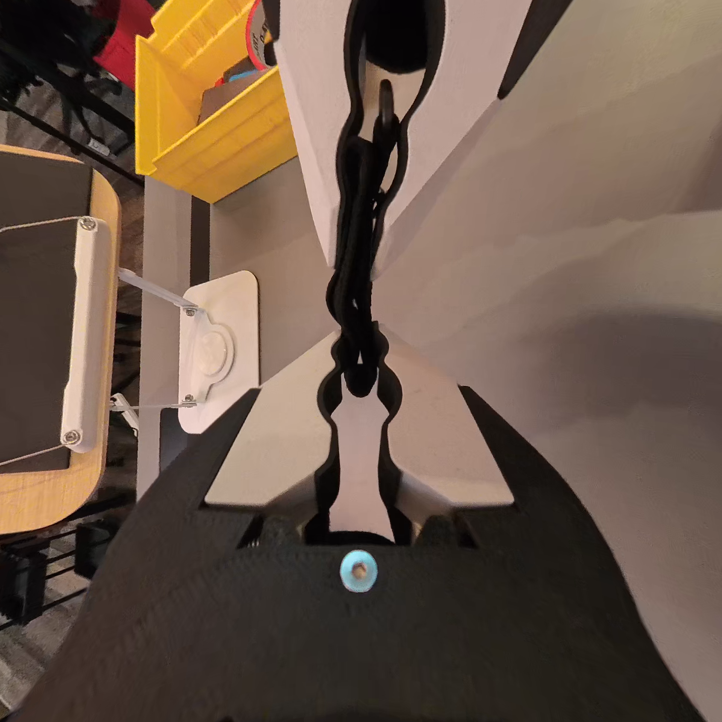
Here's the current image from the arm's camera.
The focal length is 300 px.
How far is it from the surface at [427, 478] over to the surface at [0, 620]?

roughly 4187mm

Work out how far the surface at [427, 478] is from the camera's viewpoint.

roughly 68mm

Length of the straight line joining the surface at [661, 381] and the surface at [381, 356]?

roughly 235mm

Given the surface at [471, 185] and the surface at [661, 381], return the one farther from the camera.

the surface at [471, 185]

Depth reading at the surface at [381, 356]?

roughly 119mm

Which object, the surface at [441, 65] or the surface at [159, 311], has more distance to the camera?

the surface at [159, 311]

